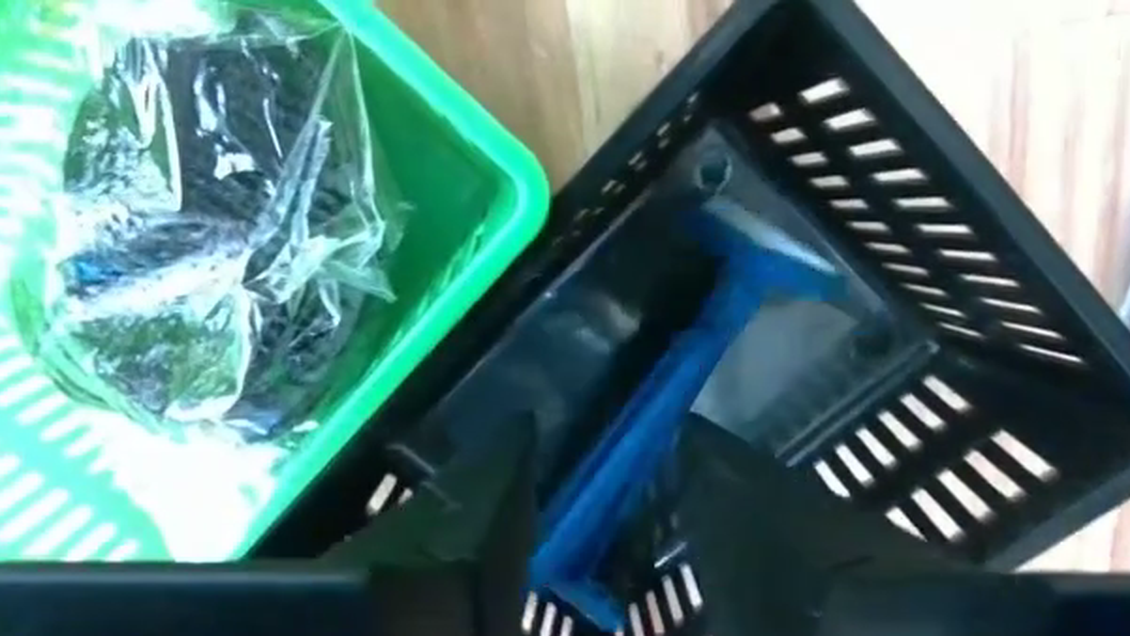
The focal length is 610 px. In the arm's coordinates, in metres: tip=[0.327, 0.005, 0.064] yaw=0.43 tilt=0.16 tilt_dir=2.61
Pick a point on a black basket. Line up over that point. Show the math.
Black basket: at (924, 247)
Spot straight below the gripper: (611, 372)
Gap right in the image ~ 0.061 m
Gap up in the image ~ 0.036 m
Image right, in the arm's axes = (cos(yaw), sin(yaw)) = (cos(0.43), sin(0.43)) = (0.909, 0.417)
Image up, in the arm's axes = (-sin(yaw), cos(yaw)) = (-0.417, 0.909)
Move = gap right * image right + gap up * image up = 0.061 * (0.909, 0.417) + 0.036 * (-0.417, 0.909) = (0.040, 0.058) m
Target = tip + move = (0.327, 0.005) + (0.040, 0.058) = (0.367, 0.063) m
Length of the move = sqrt(0.040**2 + 0.058**2) = 0.070 m
Already lined up (within 0.02 m)? 0.070 >= 0.02, so no
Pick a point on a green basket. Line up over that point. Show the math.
Green basket: at (493, 151)
Spot straight below the gripper: (611, 372)
Gap right in the image ~ -0.018 m
Gap up in the image ~ 0.051 m
Image right, in the arm's axes = (cos(yaw), sin(yaw)) = (cos(0.43), sin(0.43)) = (0.909, 0.417)
Image up, in the arm's axes = (-sin(yaw), cos(yaw)) = (-0.417, 0.909)
Move = gap right * image right + gap up * image up = -0.018 * (0.909, 0.417) + 0.051 * (-0.417, 0.909) = (-0.038, 0.039) m
Target = tip + move = (0.327, 0.005) + (-0.038, 0.039) = (0.289, 0.044) m
Length of the move = sqrt((-0.038)**2 + 0.039**2) = 0.054 m
Already lined up (within 0.02 m)? 0.054 >= 0.02, so no
